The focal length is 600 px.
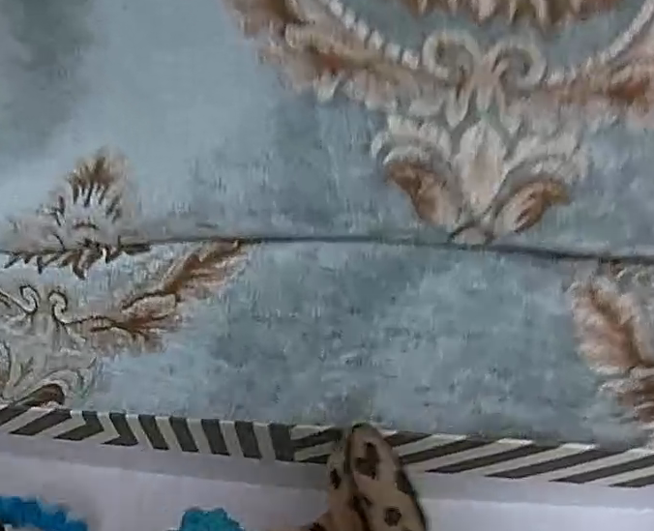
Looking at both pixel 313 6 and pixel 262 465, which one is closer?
pixel 262 465

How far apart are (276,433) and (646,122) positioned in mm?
180

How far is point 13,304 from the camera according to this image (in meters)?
0.277

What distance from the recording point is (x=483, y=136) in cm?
21.9

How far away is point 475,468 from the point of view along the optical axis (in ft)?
0.559

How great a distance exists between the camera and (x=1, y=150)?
0.269 m

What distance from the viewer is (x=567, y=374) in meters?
0.206

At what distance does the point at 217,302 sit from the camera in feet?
0.789

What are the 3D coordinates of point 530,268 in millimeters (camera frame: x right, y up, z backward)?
(83, 2, -233)

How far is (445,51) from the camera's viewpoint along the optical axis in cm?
21.3

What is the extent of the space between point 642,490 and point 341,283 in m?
0.138

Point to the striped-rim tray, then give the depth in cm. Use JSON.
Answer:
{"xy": [210, 435], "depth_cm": 18.1}

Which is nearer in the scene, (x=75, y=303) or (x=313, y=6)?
(x=313, y=6)

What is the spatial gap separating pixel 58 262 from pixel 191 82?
107mm

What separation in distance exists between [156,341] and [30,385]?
7.0cm

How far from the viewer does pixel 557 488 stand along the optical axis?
0.561 ft

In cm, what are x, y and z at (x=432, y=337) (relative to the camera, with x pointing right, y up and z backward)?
(4.1, -2.6, -22.5)

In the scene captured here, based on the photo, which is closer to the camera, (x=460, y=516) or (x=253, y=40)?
(x=460, y=516)
